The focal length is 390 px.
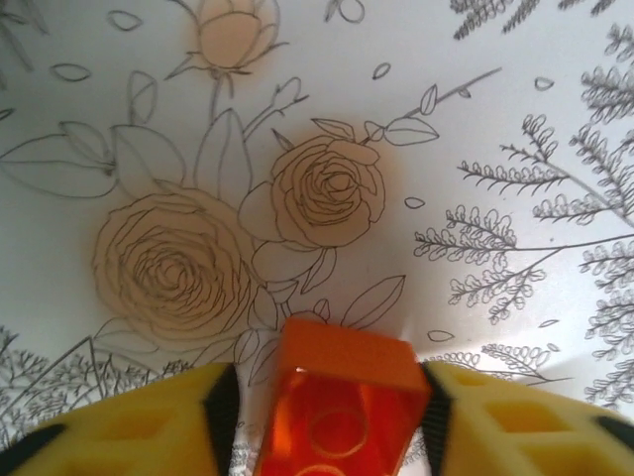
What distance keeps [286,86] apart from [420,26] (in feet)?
0.100

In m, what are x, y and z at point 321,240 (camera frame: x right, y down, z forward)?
(0.000, 0.000, 0.092)

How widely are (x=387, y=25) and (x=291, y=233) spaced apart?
49mm

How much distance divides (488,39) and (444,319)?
0.217 feet

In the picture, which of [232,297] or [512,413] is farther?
[232,297]

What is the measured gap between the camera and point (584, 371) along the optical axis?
0.350 ft

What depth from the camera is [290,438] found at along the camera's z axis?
0.084 m

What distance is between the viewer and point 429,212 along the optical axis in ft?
0.299

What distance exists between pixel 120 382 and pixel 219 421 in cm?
3.9

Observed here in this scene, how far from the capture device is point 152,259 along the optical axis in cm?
9.1

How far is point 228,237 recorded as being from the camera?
9.1 centimetres

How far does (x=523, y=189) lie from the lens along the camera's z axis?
0.297 feet

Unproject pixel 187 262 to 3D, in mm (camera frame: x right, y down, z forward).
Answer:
(-32, 6, 92)

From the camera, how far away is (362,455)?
0.087 metres

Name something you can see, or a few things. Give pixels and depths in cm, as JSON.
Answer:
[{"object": "small orange plastic brick", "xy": [347, 362], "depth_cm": 8.0}, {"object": "tabletop", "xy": [515, 119], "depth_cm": 8.6}]

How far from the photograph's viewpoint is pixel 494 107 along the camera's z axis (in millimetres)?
85

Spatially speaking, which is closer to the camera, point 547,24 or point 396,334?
point 547,24
